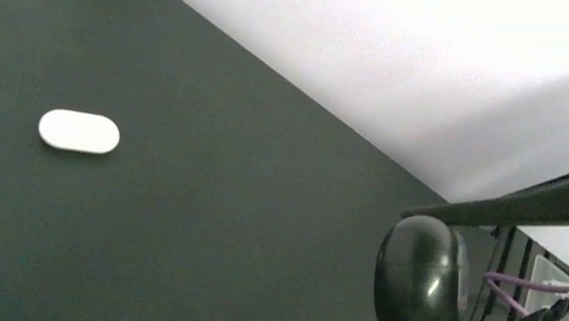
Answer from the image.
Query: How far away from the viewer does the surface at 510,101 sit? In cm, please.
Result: I'd estimate 65 centimetres.
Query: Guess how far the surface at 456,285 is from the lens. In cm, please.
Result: Around 14 centimetres.
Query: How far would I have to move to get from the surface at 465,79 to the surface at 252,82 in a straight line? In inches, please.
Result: Best guess: 11 inches.
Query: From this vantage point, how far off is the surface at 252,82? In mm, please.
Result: 713 millimetres.
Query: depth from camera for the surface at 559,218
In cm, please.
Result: Depth: 15 centimetres.
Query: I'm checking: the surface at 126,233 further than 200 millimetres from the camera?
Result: yes
